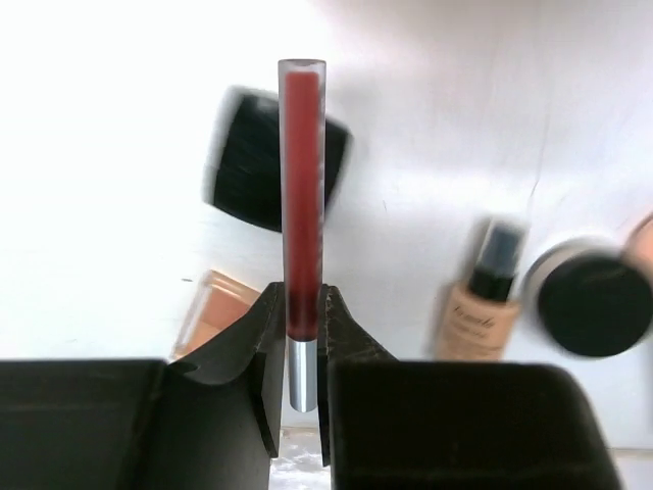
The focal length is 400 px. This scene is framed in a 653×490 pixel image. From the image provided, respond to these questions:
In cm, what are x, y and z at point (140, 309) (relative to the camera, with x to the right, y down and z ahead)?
(-11.7, 4.0, 26.1)

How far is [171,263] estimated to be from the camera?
0.816 feet

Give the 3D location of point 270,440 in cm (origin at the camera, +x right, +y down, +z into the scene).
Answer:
(-1.1, 4.6, 9.6)

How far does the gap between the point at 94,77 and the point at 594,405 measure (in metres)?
0.366

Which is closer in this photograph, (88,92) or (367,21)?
(367,21)

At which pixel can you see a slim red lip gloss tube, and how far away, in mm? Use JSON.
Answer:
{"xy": [303, 194], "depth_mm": 118}

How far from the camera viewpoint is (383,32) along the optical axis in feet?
0.651

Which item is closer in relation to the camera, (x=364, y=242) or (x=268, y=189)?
(x=268, y=189)

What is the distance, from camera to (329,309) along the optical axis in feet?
0.373

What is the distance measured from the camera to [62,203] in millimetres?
240

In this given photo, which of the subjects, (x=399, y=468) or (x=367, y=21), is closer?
(x=399, y=468)

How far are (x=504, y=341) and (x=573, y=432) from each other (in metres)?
0.210

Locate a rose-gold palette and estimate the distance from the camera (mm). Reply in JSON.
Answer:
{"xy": [212, 311], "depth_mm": 254}

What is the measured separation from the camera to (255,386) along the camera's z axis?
75 mm

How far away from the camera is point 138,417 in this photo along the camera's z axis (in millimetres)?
36

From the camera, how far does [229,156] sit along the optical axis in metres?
0.205

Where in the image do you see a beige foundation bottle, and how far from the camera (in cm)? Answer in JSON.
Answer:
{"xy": [488, 306], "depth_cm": 21.3}

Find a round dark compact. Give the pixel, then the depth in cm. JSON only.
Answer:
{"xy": [594, 304], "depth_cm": 21.2}

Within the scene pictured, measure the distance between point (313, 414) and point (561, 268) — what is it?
18.3 cm

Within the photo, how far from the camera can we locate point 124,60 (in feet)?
0.692

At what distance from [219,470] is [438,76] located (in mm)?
202

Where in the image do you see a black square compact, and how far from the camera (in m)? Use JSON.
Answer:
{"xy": [250, 158], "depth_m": 0.204}
